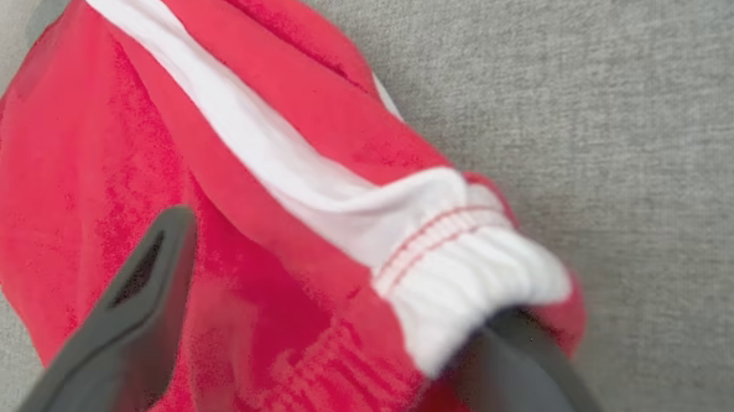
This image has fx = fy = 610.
I want the one farther from the camera, the elastic waistband at 475,267 or the point at 602,1.
The point at 602,1
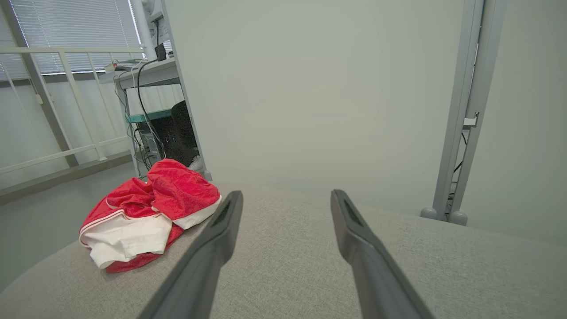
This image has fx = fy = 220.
I want the one farther from the camera, the garment at 146,212 or the point at 251,286.
The garment at 146,212
